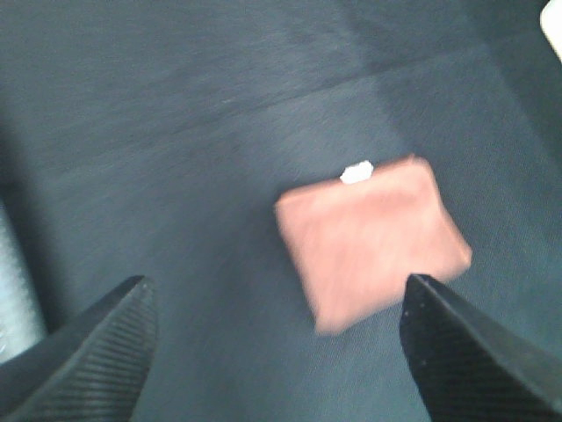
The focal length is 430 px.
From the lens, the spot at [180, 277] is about 16.7 inches away.
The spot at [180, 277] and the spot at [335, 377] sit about 7.0 inches from each other.
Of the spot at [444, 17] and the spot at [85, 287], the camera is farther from the spot at [444, 17].
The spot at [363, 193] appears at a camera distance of 18.4 inches.
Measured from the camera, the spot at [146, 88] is 18.4 inches away.
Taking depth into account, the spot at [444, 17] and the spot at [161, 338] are 19.2 inches apart.
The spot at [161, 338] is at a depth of 16.1 inches.
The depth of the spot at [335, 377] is 16.5 inches.
